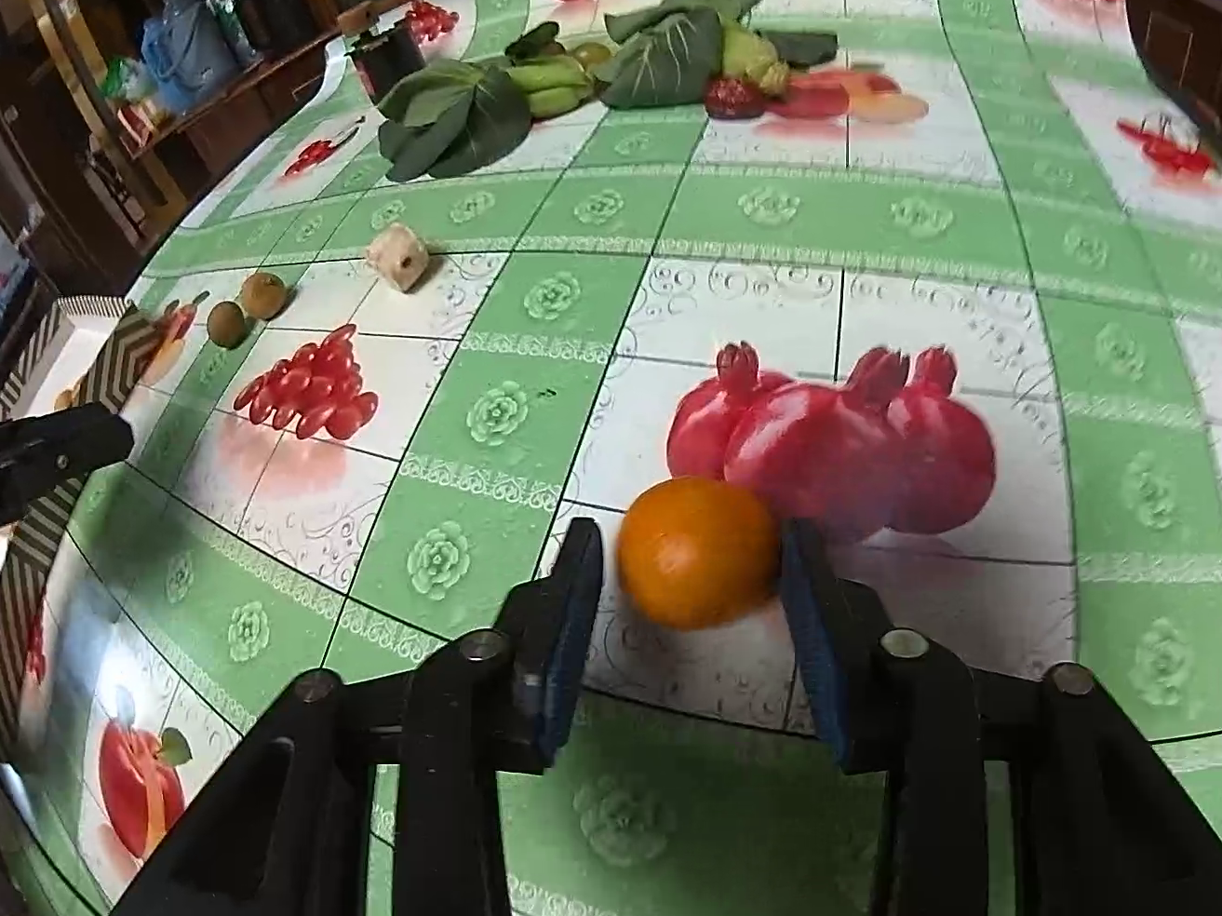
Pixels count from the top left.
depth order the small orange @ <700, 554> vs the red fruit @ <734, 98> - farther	the red fruit
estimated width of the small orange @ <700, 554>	1.3 in
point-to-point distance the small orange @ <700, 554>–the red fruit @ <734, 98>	8.7 in
